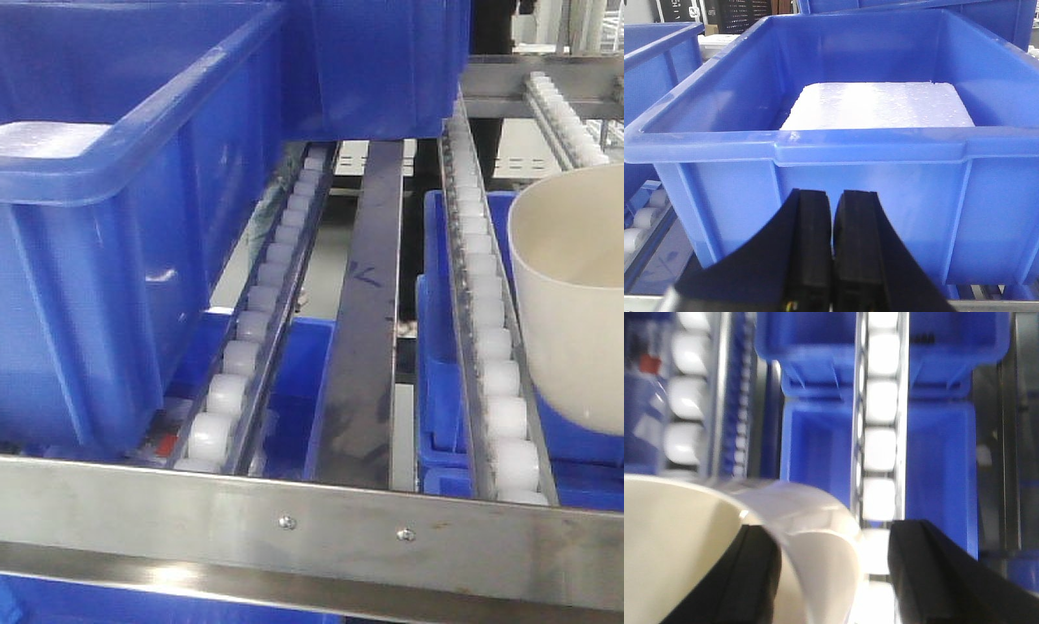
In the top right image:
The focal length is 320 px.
Prompt: The white foam block seen at [876, 104] or the spot at pixel [765, 219], farther from camera?
Response: the white foam block seen at [876, 104]

Prompt: Depth to the large blue crate seen at [837, 149], please.
Response: 20.4 cm

Prompt: Which object has the greater depth, the spot at pixel [1010, 111] or the spot at pixel [822, 289]?
Response: the spot at pixel [1010, 111]

